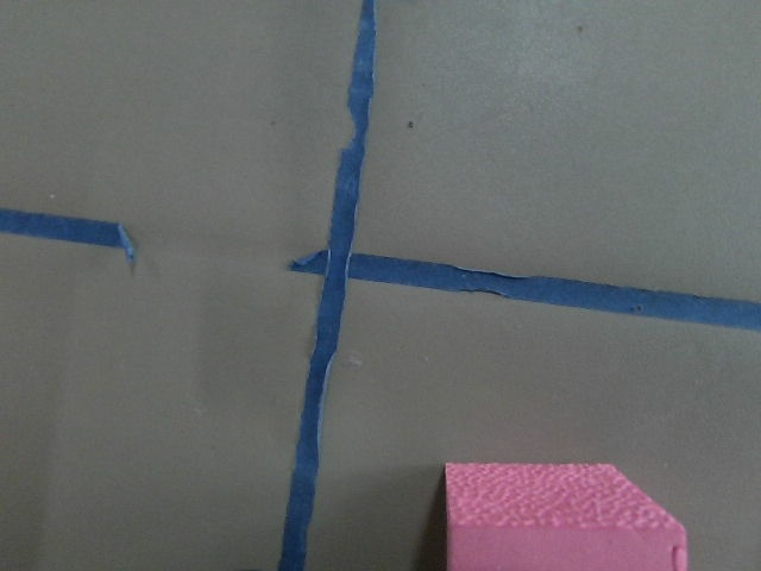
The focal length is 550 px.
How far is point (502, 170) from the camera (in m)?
0.213
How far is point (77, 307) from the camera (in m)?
0.228
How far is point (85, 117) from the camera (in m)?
0.231
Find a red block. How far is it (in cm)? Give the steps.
Location: (516, 516)
Opposite edges: (447, 517), (672, 517)
Size in the image = 672 - 447 = 225 px
Actual size ~ 6.0 cm
Depth = focal length * actual size / size in the image = 550 * 6.0 / 225 = 14.7 cm
